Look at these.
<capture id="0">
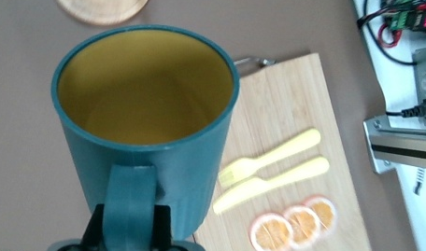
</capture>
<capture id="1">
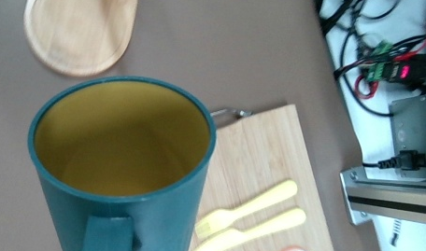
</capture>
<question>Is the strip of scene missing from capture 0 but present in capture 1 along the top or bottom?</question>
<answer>top</answer>
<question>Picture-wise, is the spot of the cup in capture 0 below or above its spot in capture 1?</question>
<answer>above</answer>
